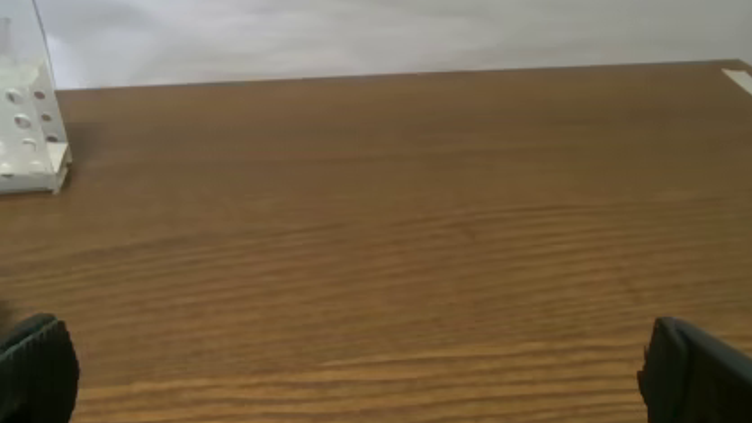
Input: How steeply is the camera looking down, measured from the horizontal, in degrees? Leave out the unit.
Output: 36
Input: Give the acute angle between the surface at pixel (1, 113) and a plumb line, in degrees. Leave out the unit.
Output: 1
